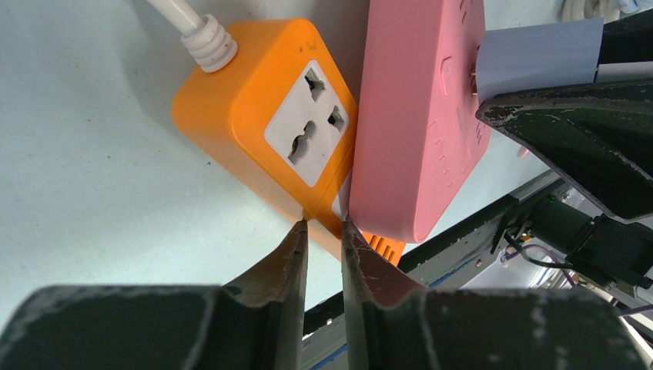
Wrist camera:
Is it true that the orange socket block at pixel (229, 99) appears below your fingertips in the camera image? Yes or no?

No

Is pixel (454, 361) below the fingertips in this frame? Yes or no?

Yes

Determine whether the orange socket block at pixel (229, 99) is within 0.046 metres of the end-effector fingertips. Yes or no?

No

